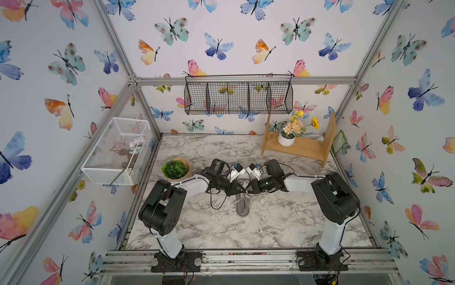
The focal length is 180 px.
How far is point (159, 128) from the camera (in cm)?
123.5
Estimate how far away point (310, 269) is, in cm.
73.2
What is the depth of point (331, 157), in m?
1.12
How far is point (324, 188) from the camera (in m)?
0.53
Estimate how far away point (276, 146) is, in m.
1.07
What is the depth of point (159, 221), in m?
0.47
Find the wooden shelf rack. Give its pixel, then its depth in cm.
(318, 148), 106.2 cm
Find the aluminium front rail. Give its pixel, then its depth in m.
(214, 262), 0.763 m
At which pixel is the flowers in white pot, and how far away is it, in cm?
(294, 128), 92.2 cm
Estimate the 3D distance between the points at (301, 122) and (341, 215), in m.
0.60
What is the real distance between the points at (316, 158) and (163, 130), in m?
1.02
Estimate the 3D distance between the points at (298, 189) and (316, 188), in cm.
12.8
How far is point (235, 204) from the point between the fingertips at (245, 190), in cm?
9.7
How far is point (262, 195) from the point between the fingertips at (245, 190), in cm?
13.1
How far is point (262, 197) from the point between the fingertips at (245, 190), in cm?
13.1
